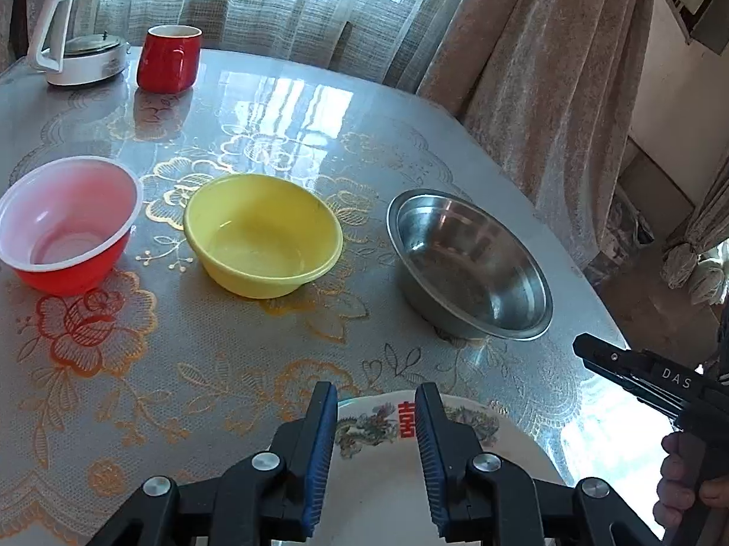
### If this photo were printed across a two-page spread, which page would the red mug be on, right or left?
Left.

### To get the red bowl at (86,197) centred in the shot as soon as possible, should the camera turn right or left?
Left.

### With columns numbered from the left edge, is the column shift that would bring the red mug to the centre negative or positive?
Positive.

